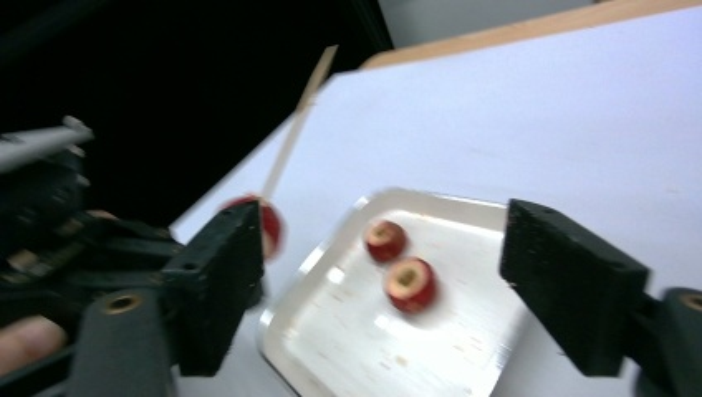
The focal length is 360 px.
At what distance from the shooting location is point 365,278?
0.25 meters

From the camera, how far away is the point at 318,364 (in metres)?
0.22

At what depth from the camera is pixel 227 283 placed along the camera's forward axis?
7.8 cm

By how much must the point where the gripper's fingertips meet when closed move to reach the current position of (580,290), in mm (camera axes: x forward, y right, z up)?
(-43, 36, -11)

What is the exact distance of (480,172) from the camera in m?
0.27

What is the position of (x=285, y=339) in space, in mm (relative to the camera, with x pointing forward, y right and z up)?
(244, -44, -96)

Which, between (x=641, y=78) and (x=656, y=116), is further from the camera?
(x=641, y=78)

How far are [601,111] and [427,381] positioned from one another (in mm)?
216

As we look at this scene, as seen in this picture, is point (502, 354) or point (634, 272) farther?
point (502, 354)

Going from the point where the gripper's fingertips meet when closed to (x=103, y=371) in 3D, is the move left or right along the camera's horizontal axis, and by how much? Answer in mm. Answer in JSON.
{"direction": "left", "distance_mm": 43}

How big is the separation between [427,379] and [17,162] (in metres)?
0.21

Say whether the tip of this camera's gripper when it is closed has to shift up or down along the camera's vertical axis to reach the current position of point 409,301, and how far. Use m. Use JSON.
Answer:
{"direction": "down", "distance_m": 0.050}

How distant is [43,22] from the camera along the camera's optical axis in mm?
904

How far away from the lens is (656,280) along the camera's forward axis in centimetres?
15.9

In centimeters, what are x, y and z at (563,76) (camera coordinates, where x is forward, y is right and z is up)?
(30.0, 17.9, 10.2)

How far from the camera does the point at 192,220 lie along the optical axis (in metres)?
0.50

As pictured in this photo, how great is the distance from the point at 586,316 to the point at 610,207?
16.1 centimetres

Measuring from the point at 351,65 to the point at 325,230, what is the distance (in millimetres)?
1331

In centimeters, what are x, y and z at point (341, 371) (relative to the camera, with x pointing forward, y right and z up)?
(20.5, -0.5, -9.9)

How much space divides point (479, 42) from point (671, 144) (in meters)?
0.32

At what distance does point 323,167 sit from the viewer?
41.4cm

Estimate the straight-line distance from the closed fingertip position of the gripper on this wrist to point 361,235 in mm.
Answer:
173

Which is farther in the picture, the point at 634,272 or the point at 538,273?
the point at 538,273

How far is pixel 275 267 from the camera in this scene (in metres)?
0.32

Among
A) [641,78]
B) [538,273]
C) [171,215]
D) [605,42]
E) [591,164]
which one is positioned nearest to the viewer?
[538,273]

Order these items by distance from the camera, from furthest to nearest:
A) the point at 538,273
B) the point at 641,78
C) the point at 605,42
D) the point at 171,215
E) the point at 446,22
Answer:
the point at 446,22, the point at 171,215, the point at 605,42, the point at 641,78, the point at 538,273

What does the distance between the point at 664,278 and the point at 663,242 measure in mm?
20
